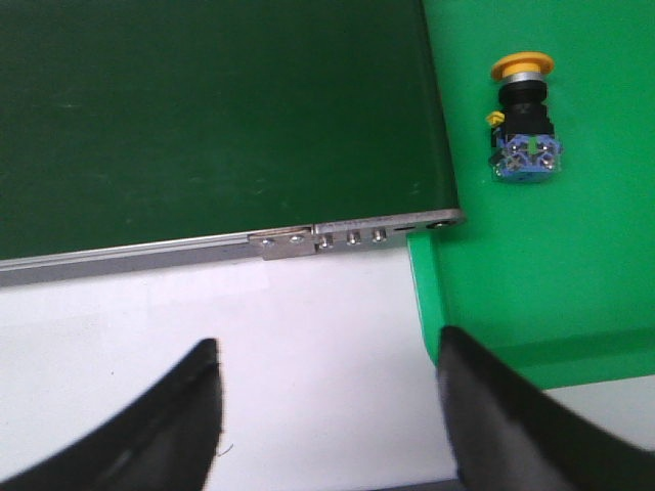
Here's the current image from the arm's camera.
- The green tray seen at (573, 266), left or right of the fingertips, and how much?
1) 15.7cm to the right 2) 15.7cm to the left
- 1
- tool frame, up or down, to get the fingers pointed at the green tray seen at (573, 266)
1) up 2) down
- 2
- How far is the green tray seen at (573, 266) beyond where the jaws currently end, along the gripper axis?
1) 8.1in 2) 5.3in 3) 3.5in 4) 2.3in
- 1
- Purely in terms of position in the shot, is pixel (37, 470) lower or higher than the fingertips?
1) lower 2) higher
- 1
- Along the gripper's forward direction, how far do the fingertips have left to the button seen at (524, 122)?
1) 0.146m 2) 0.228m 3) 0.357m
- 2
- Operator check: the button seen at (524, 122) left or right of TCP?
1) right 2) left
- 1
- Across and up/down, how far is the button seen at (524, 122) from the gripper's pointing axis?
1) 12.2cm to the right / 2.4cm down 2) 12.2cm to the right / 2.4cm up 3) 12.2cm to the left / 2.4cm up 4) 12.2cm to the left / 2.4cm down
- 2
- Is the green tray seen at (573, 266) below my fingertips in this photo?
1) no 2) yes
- 1
